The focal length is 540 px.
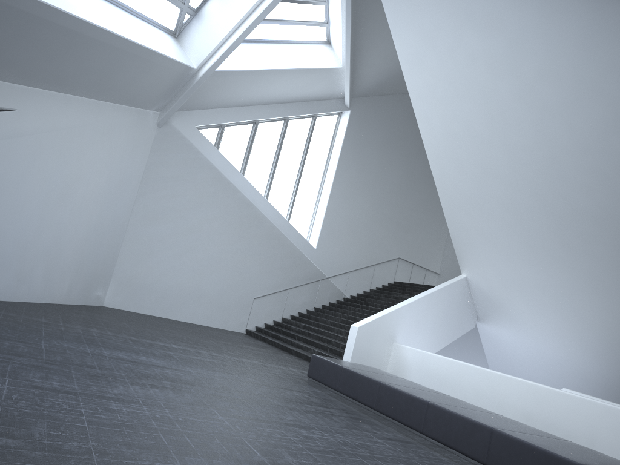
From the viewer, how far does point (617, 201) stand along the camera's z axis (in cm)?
1004

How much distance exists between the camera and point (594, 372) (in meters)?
14.3

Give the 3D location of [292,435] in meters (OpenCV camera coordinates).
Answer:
(-0.19, 2.24, 5.93)

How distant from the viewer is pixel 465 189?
14516mm

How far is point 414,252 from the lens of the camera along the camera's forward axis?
83.2 ft

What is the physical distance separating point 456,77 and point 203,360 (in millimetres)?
8124

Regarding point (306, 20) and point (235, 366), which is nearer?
point (235, 366)

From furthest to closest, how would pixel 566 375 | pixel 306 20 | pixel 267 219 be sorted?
pixel 267 219
pixel 306 20
pixel 566 375

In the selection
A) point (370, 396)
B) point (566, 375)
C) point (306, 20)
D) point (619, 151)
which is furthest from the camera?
point (306, 20)

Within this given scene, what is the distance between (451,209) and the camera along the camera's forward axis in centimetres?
1590

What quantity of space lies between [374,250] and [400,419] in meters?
15.9

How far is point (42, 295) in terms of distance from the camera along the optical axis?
12.4 metres

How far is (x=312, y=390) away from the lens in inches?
376

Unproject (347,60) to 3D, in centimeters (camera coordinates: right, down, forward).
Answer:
(125, -569, 1774)

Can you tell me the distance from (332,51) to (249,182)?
5.50 m

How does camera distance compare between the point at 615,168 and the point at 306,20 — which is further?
the point at 306,20

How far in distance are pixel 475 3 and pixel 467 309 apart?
1071 centimetres

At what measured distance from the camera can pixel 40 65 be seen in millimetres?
10128

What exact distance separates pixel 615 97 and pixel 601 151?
1.19 metres

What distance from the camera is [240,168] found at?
1913 centimetres

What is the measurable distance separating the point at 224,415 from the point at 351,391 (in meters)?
3.37

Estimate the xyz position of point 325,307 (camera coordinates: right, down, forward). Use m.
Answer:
(0.61, 2.98, 21.22)
